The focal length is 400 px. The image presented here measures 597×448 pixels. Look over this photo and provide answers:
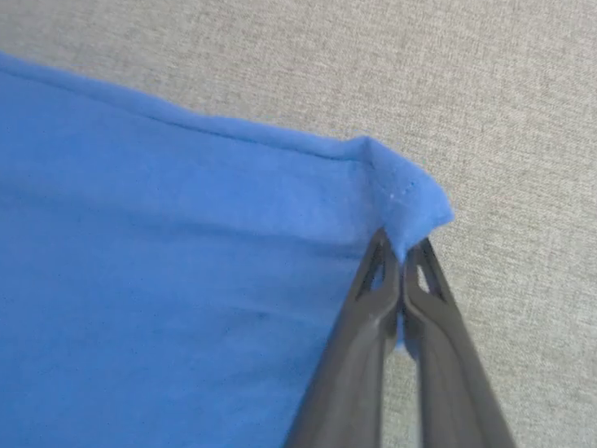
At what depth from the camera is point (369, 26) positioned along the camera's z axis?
15.8 cm

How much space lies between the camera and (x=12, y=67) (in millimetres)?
163

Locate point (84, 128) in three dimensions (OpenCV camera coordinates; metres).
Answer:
(-0.073, -0.034, 0.155)

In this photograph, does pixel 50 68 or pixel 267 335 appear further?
pixel 50 68

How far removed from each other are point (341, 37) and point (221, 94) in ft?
0.173

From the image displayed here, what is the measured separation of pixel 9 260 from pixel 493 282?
17.0 centimetres

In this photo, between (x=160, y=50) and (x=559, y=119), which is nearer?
(x=559, y=119)

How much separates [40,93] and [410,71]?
0.136m

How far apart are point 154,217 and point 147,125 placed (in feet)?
0.109

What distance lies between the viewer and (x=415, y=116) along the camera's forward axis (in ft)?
0.491

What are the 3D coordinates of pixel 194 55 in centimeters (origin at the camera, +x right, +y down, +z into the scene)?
(-4.0, -6.6, 16.5)

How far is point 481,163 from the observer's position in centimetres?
14.4

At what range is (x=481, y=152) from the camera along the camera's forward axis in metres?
0.145

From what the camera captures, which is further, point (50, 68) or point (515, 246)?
point (50, 68)

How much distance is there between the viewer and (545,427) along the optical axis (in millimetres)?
133

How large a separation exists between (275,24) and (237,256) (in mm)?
93

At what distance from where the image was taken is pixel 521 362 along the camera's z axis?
0.135m

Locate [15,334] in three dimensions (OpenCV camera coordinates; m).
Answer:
(-0.093, 0.037, 0.156)

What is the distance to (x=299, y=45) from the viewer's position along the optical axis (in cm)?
16.0

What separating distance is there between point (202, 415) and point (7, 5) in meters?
0.178

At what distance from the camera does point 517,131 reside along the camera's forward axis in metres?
0.144
